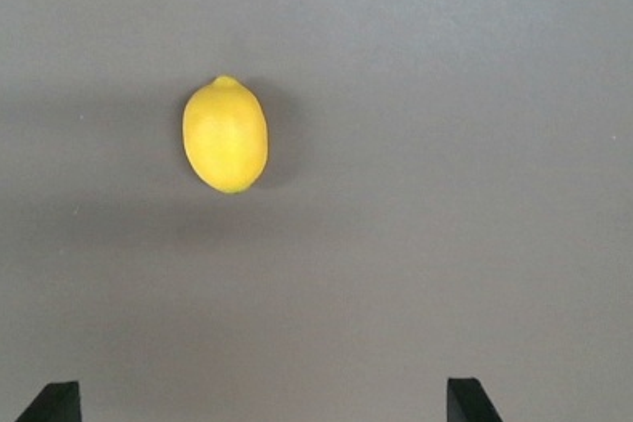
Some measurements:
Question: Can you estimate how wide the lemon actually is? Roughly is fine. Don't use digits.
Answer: sixty-four millimetres

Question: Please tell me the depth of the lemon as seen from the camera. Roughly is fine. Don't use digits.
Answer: four hundred sixty-four millimetres

